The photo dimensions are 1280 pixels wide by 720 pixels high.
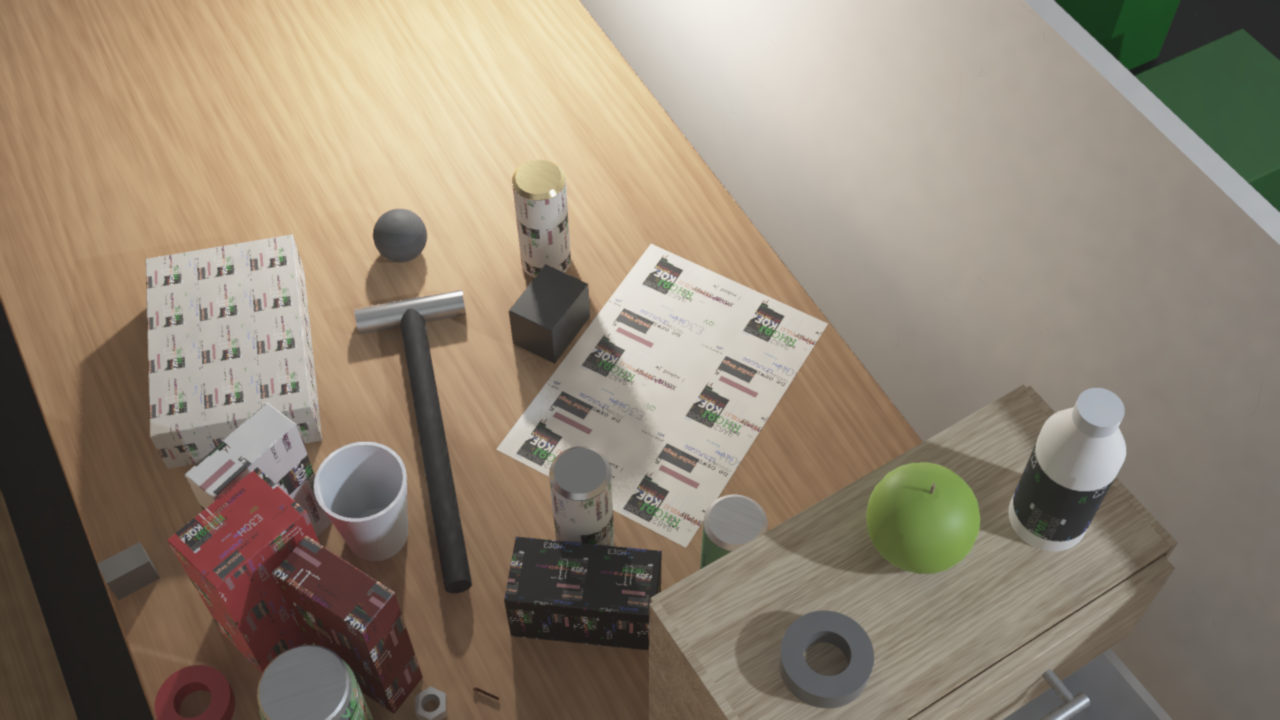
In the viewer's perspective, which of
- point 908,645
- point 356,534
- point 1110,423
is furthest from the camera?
point 356,534

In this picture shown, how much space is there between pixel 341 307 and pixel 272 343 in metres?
0.116

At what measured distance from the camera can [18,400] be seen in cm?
232.9

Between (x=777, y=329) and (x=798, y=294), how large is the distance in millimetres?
51

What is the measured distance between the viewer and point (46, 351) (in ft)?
4.707

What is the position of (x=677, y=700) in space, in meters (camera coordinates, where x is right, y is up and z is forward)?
(0.028, -0.251, 1.042)

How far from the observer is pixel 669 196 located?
1.551m

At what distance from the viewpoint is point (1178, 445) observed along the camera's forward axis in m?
1.142

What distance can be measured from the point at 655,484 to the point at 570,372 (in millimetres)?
154

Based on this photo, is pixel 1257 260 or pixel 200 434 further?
pixel 200 434

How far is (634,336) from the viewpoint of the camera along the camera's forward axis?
1.443m

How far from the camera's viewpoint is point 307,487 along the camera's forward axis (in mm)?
1251

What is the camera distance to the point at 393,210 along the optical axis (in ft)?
4.825

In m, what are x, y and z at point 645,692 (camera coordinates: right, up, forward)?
(0.005, -0.288, 1.226)

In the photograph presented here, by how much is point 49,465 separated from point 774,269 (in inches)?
53.26

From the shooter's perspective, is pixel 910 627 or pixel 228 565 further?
pixel 228 565

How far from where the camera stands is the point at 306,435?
4.461 ft

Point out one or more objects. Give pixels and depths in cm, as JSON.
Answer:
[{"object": "bottle", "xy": [1069, 472], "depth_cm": 92.5}]
